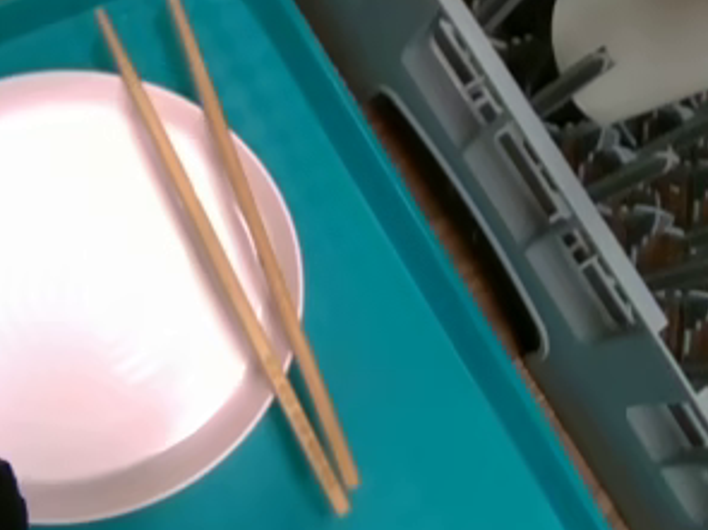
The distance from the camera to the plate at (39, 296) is 13.3 in.
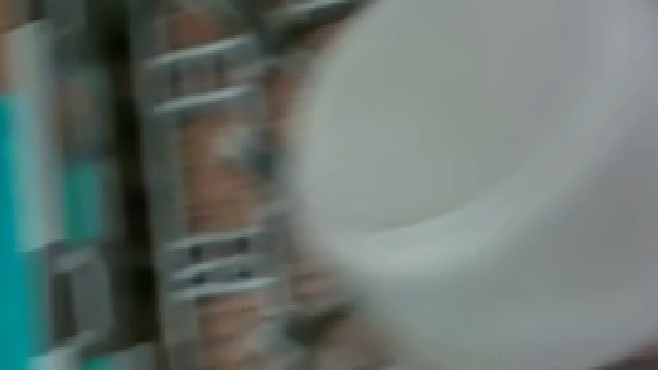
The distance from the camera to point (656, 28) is 7.2 in.
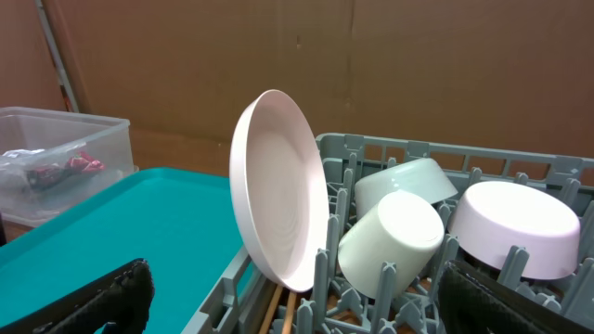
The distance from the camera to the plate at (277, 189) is 11.8 in.
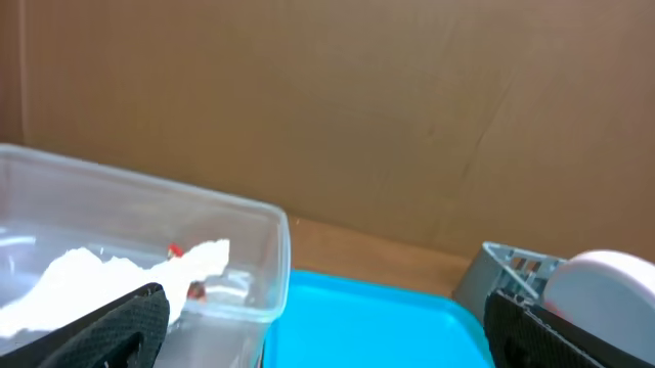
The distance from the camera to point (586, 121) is 24.4 in.
